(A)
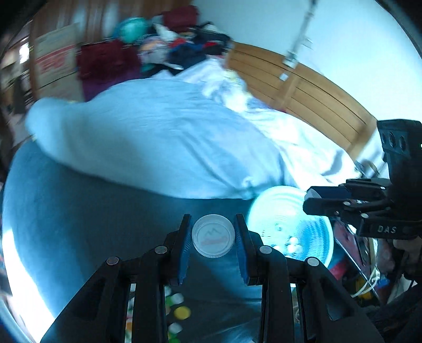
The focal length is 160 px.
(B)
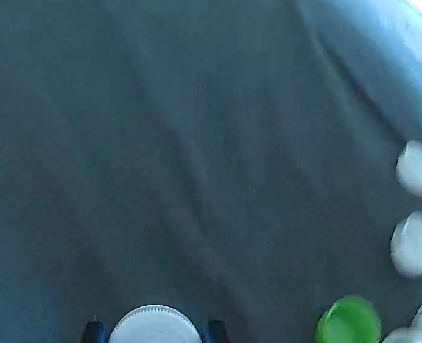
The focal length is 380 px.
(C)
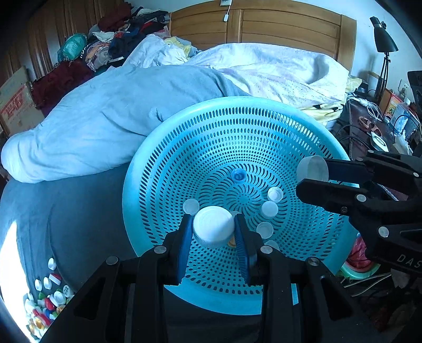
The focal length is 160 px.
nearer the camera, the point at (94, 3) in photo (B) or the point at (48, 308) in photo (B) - The point at (48, 308) in photo (B)
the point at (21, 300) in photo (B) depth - 165 millimetres
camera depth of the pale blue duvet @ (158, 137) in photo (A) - 508 millimetres
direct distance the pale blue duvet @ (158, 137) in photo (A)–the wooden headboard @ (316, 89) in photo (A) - 1140 millimetres
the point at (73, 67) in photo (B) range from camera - 235 millimetres
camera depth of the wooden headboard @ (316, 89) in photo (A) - 869 millimetres
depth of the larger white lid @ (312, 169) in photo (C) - 108 millimetres
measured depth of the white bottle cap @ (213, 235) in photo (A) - 109 millimetres
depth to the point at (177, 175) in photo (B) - 227 millimetres
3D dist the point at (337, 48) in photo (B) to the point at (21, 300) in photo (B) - 331 millimetres
